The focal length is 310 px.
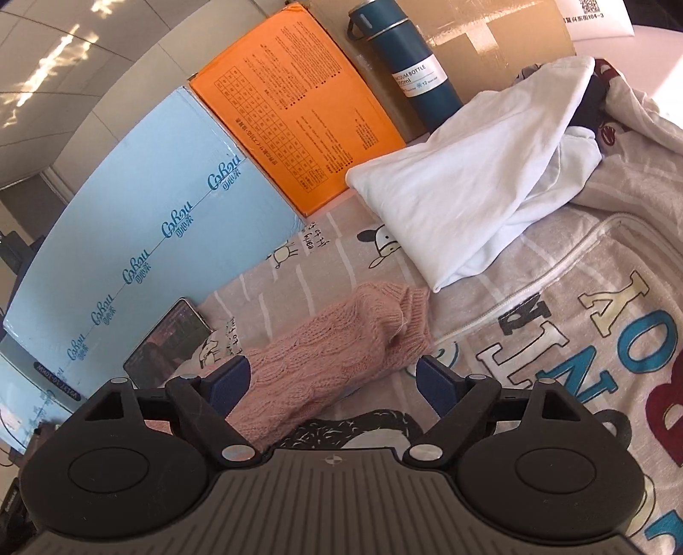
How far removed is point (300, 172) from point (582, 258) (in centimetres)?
40.0

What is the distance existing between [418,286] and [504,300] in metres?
0.07

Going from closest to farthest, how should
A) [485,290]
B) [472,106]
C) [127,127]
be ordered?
[485,290] < [472,106] < [127,127]

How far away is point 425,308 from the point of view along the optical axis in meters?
0.20

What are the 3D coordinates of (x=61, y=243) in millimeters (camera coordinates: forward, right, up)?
(320, -371, 57)

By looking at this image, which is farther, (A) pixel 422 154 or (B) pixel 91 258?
(B) pixel 91 258

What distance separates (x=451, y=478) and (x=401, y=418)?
12.7cm

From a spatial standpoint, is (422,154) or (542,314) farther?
(422,154)

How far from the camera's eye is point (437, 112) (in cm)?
36.2

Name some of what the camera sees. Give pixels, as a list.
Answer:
- cardboard box (491, 30)

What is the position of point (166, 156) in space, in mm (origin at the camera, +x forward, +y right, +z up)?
(346, -211, 164)

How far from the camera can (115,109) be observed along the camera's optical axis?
2870mm

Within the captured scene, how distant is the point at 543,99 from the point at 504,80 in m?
0.28

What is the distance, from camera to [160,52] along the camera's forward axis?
2704 mm

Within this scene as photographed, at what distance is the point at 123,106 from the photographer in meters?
2.89

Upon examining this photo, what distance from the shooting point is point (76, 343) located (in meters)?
0.37

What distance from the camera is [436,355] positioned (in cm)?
18.3

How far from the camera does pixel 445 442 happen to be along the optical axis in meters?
0.06
